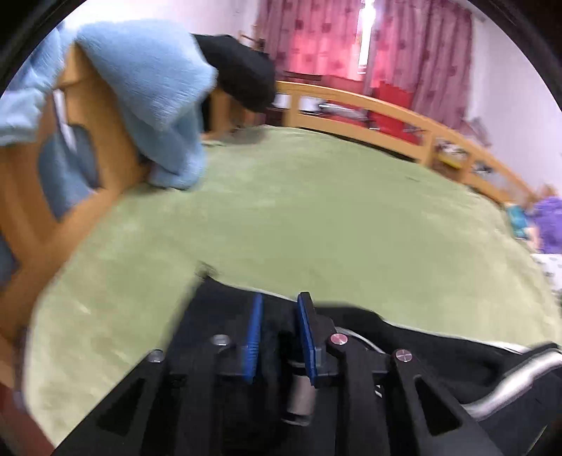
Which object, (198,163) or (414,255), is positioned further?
(198,163)

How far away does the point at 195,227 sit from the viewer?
0.37 meters

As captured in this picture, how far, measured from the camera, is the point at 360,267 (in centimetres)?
33.9

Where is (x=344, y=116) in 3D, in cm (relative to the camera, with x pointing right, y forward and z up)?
(53.6, 146.7, 102.4)

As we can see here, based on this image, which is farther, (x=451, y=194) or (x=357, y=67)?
(x=357, y=67)

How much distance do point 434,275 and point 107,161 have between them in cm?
69.9

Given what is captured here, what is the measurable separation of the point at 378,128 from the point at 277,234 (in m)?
1.57

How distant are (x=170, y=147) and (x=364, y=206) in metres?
0.47

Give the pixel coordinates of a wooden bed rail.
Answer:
(386, 116)

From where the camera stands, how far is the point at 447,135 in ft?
2.20

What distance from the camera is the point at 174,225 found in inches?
14.27

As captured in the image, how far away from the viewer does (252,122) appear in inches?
36.43

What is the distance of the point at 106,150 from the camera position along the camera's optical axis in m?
0.30

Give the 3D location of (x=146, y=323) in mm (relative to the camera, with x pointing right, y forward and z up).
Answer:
(-163, 219, -100)

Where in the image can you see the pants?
[386, 336]

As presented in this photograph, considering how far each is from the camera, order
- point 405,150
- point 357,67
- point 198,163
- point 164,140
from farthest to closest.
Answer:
point 357,67 → point 405,150 → point 198,163 → point 164,140

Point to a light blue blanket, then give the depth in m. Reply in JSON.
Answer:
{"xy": [151, 94], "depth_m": 0.250}

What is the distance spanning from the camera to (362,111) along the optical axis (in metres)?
1.63

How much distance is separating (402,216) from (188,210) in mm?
504

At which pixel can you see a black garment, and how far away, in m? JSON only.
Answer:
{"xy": [242, 73], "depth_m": 0.484}

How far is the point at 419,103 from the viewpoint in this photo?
1.51m
